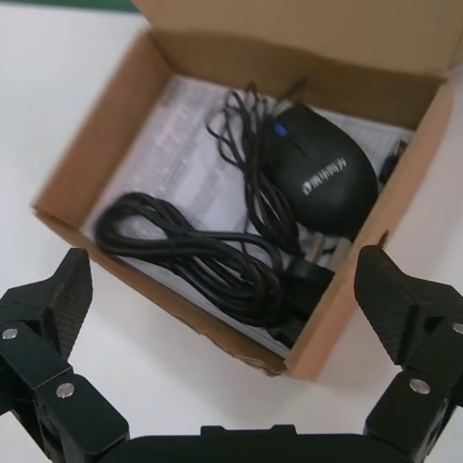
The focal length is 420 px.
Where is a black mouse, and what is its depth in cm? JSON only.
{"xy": [321, 171], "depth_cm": 23.6}
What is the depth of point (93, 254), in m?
0.316
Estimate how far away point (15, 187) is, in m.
0.422
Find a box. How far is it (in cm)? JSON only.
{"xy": [372, 50], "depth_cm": 22.5}
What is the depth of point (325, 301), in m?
0.200
